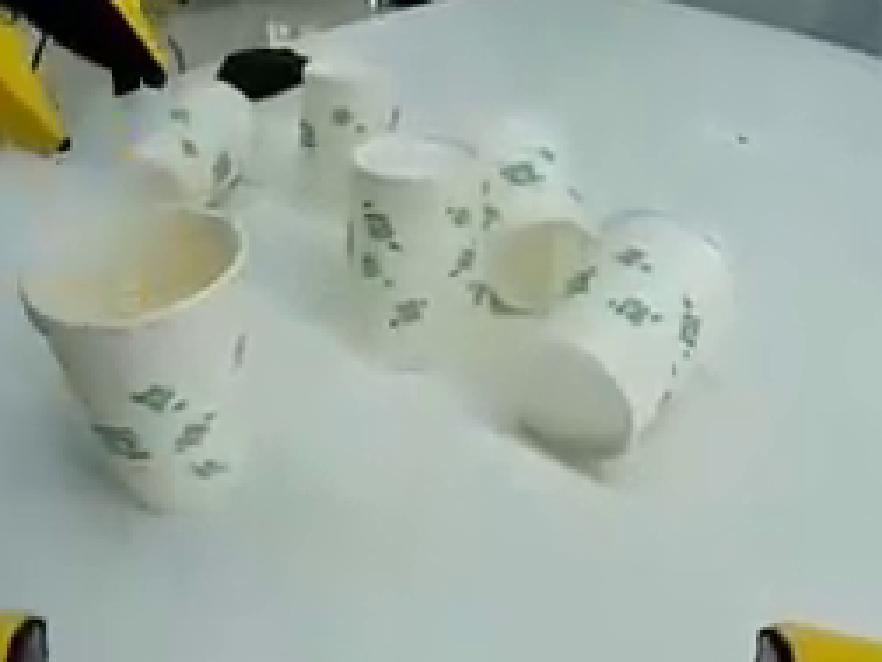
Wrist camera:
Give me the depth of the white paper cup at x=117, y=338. roughly 0.195 metres
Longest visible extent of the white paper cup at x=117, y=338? roughly 0.096 metres
